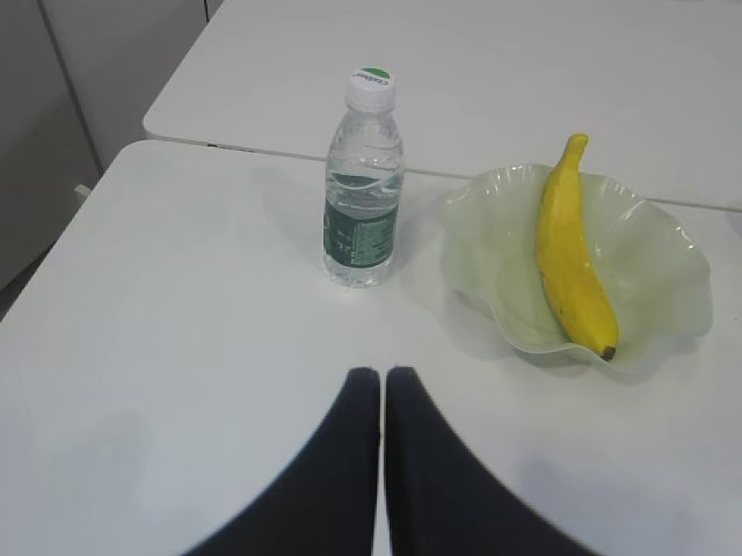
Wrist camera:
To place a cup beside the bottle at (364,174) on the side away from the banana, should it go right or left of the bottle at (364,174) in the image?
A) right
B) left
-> B
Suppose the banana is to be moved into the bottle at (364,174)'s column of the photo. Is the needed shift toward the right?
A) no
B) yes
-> A
